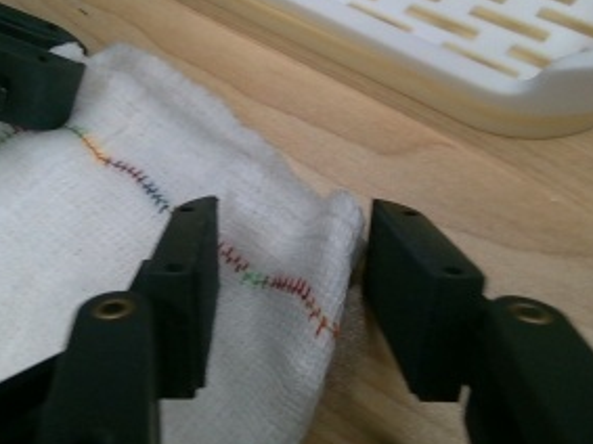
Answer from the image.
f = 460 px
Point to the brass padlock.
No brass padlock in this image

